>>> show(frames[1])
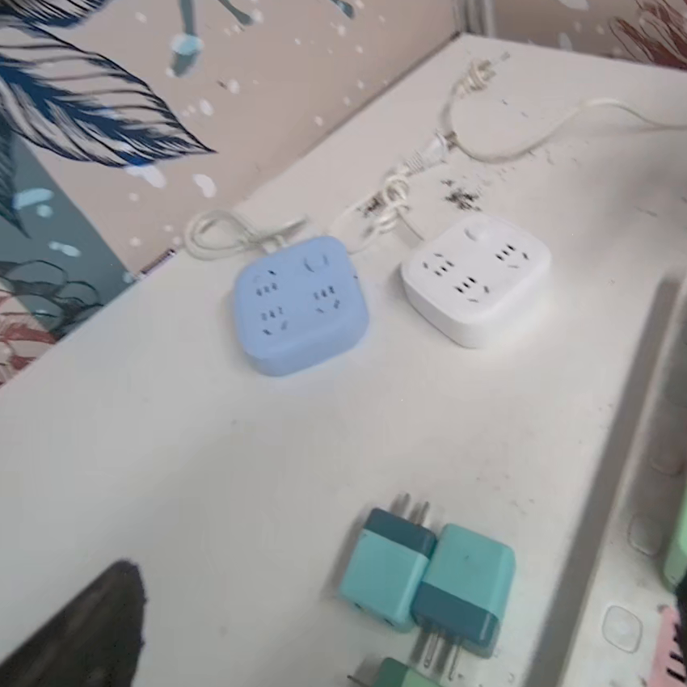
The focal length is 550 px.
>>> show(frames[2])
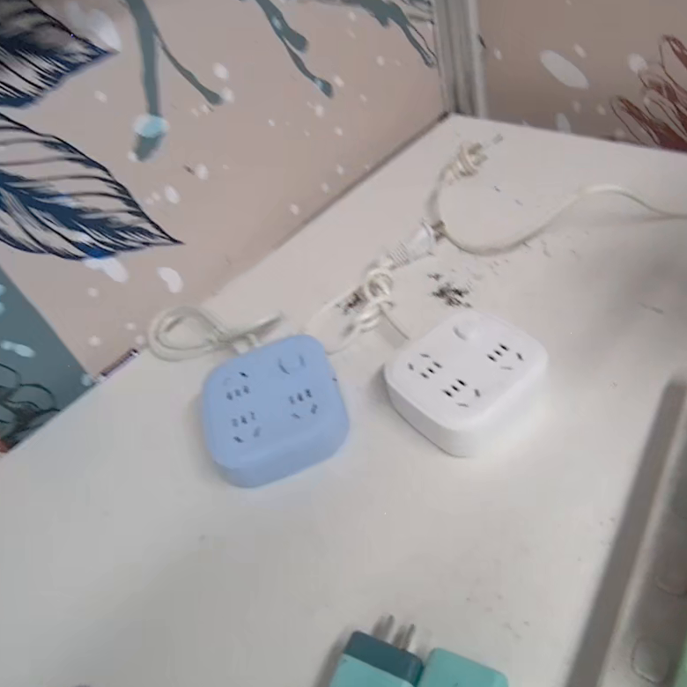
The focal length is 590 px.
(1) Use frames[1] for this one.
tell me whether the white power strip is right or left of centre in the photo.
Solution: right
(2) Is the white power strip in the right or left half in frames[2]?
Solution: right
